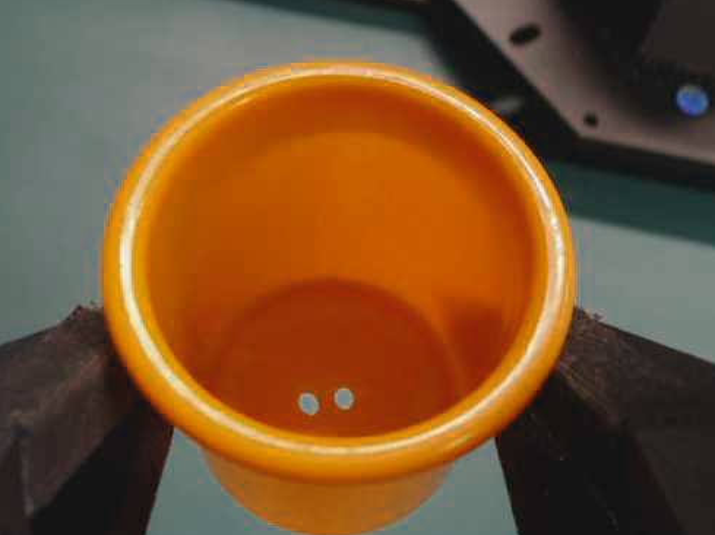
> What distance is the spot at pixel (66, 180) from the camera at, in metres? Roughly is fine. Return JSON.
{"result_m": 0.30}
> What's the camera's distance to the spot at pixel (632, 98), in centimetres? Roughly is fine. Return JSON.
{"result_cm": 30}
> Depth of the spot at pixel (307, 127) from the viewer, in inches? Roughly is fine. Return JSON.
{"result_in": 5}
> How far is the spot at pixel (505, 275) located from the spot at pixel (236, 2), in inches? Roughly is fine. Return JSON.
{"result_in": 9}
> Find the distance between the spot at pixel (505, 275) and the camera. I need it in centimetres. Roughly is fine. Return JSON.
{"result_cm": 13}
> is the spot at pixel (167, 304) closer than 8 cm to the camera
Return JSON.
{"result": false}
